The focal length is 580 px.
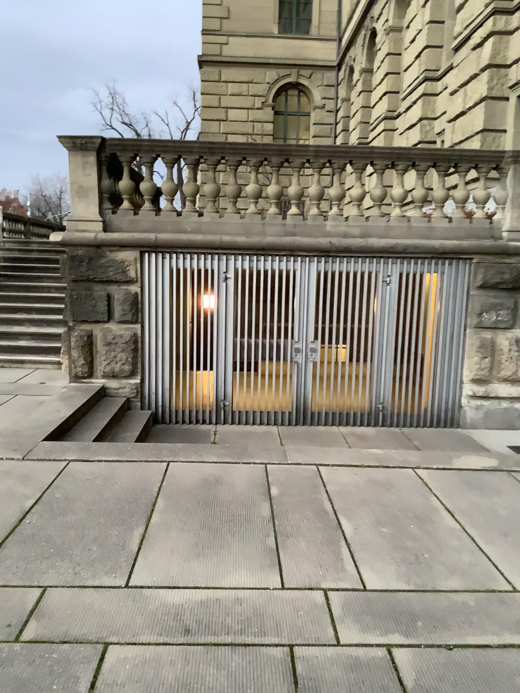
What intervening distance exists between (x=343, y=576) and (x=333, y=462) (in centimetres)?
165

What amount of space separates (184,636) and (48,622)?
58 centimetres

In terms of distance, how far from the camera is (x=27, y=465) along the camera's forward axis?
4.18 metres

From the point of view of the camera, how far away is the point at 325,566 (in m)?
2.95

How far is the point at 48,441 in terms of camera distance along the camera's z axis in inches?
185

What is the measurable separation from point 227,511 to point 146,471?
35.0 inches

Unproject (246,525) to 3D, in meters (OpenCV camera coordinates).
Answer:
(-0.07, 1.10, 3.39)

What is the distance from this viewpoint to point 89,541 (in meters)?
3.10

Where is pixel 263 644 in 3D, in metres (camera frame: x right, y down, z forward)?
(0.02, 1.24, 2.34)

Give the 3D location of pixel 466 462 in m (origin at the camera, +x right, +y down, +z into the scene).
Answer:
(1.63, 0.97, 4.52)

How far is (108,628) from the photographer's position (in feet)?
7.89

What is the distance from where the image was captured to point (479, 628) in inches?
97.9

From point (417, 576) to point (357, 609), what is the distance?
18.0 inches

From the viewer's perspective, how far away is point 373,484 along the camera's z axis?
13.3ft

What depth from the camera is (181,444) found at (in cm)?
490

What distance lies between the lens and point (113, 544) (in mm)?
3086
